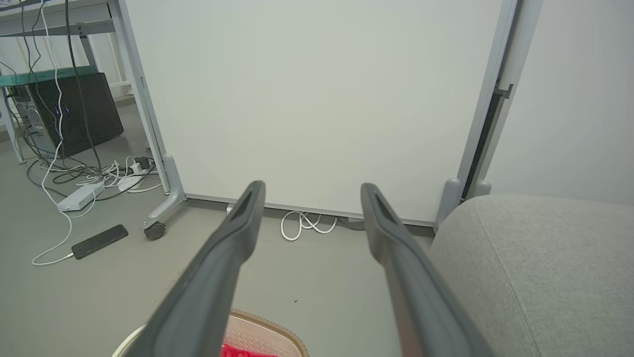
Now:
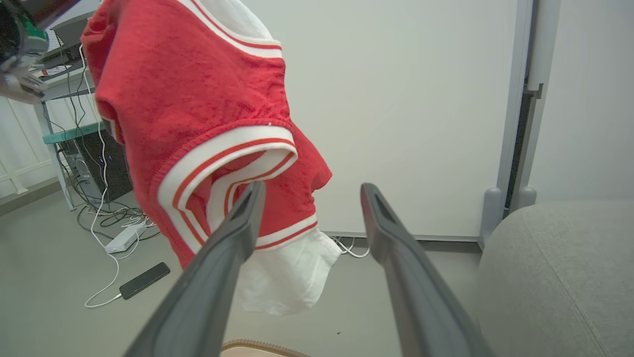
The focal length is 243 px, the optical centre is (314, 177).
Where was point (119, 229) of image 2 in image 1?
[74, 187]
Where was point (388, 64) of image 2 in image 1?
[372, 43]
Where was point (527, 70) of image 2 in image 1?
[501, 70]
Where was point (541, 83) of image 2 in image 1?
[511, 84]
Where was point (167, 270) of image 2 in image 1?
[125, 233]
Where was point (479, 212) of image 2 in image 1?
[439, 200]
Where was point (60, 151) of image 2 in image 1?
[9, 97]
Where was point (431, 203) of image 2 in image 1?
[396, 187]
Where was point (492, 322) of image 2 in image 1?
hidden
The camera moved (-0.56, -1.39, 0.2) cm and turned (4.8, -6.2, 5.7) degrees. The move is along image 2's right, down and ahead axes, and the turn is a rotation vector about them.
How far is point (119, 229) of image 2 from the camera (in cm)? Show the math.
In image 1: (74, 187)
Lens distortion: too large to triangulate
Depth ≈ 127.3 cm
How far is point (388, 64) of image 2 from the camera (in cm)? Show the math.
In image 1: (372, 43)
Lens distortion: small
Corrected for the turn = (372, 43) rotated by (-4.8, 6.2, -5.7) degrees = (385, 59)
Disparity in y = 59 - 64 = -5 px, too small to triangulate
Depth ≈ 58.9 cm
